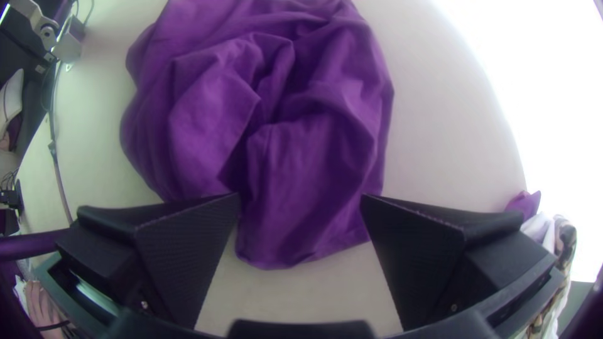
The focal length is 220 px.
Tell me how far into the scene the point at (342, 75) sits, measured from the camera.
156 mm
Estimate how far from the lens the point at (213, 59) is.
118 mm
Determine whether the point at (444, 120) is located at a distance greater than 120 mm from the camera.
Yes
